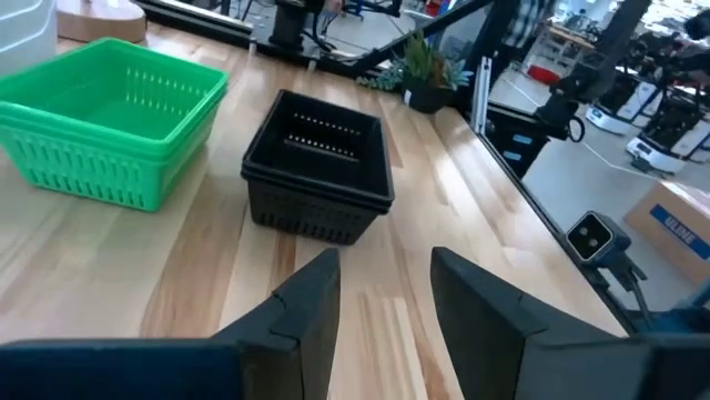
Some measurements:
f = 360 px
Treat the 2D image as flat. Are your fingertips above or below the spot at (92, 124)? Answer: The fingertips appear below the spot at (92, 124) in the 2D image.
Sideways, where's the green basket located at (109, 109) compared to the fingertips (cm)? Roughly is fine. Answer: Should be 26 centimetres left.
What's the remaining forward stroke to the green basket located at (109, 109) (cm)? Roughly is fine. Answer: I'd say 26 centimetres.
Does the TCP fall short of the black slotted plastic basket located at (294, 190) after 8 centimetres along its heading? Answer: Yes.
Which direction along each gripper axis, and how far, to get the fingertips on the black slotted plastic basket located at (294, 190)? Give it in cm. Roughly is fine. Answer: The fingertips will meet the black slotted plastic basket located at (294, 190) after a gripper-frame move of 6 centimetres left, 3 centimetres down and 16 centimetres forward.
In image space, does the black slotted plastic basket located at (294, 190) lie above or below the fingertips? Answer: The black slotted plastic basket located at (294, 190) appears above the fingertips in the camera image.
